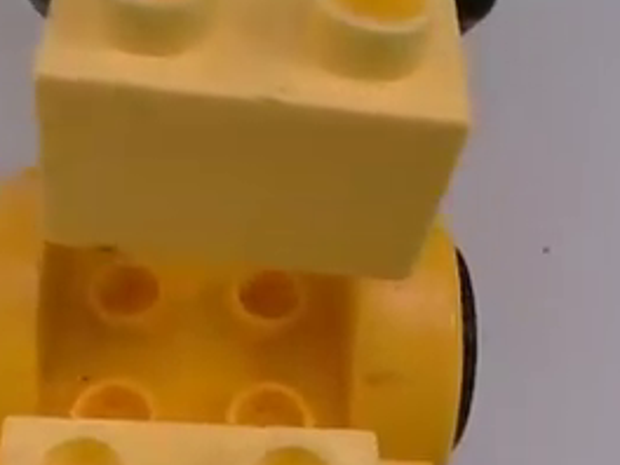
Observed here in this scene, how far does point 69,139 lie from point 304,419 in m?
0.04

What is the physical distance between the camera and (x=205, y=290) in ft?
0.35

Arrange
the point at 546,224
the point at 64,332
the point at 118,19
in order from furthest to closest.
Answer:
1. the point at 546,224
2. the point at 64,332
3. the point at 118,19

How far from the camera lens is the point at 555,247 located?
0.15 metres

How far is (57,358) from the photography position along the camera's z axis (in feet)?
0.33

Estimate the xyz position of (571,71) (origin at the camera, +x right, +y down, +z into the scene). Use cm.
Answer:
(4.7, -2.9, 17.5)

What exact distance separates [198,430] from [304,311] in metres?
0.03

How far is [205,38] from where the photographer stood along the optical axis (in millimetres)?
70

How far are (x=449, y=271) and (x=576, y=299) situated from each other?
0.04m

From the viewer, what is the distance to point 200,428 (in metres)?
0.08

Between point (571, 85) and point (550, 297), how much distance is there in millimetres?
49

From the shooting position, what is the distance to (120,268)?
0.10 m

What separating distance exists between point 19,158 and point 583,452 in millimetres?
97

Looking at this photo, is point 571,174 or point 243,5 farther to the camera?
point 571,174

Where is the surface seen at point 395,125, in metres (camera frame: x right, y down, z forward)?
(0.006, -0.008, 0.069)

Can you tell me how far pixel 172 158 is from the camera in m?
0.07

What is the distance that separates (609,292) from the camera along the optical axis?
0.14 meters

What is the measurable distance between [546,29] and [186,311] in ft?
0.36

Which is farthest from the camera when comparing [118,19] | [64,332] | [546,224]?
[546,224]

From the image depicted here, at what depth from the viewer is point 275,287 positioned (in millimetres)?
107

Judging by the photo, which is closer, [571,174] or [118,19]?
[118,19]

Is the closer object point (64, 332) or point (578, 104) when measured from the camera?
point (64, 332)

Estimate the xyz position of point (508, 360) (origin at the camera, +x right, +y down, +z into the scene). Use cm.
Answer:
(2.8, 1.8, 13.3)
